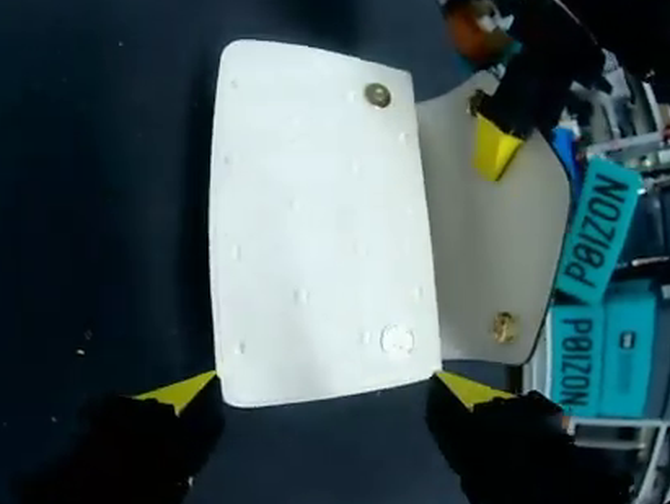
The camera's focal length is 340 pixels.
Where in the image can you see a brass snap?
502,325
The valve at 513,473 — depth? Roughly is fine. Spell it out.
not in the image
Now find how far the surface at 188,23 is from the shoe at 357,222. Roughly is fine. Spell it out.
shoe not found
